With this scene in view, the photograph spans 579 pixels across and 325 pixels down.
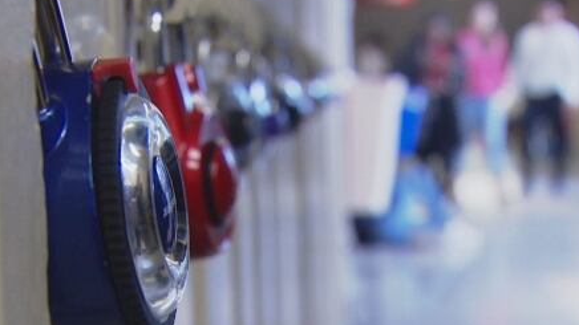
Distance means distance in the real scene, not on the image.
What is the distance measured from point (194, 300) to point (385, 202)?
149 inches

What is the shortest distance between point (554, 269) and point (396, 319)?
1.34 metres

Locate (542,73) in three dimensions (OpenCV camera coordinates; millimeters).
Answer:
(2185, -769, 9922)

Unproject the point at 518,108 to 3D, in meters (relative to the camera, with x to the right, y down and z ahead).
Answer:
(2.28, -0.54, 11.43)

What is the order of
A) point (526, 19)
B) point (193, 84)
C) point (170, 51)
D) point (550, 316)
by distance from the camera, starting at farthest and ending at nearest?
point (526, 19), point (550, 316), point (170, 51), point (193, 84)

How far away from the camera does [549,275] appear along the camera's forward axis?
5.08m

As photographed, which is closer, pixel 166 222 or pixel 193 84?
pixel 166 222

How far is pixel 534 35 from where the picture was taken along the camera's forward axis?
10093mm

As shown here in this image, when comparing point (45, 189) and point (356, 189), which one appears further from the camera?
point (356, 189)

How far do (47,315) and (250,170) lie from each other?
683 mm

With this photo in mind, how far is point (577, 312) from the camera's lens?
418 cm

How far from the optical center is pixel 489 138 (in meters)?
9.31

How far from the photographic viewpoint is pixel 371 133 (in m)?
4.30

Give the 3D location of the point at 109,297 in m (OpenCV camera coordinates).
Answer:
(-0.05, 0.04, 0.35)

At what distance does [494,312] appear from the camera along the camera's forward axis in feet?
13.9

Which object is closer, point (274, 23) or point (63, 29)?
point (63, 29)

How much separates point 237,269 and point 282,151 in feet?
1.53

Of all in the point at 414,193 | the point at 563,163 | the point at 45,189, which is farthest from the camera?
the point at 563,163

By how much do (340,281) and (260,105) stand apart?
279 cm

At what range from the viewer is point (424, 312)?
4250mm

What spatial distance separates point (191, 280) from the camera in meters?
0.77

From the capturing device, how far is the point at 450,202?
25.5 feet

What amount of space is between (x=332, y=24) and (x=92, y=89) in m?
3.30
